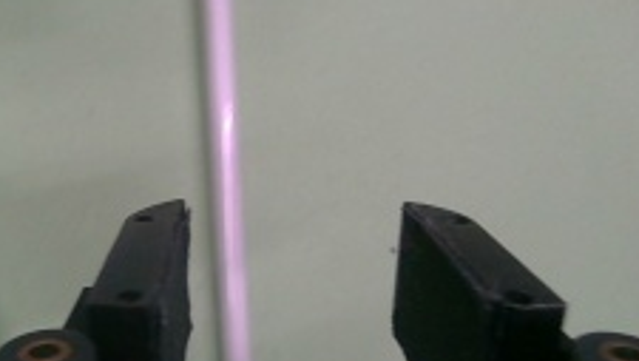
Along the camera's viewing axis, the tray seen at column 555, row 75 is 21.7 cm out.
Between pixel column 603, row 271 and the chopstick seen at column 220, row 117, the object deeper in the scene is pixel column 603, row 271.
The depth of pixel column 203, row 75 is 15.0 cm.
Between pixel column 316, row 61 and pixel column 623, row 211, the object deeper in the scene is pixel column 623, row 211.
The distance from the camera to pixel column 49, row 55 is 13.2 cm.
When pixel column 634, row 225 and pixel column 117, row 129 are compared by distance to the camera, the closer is pixel column 117, row 129.
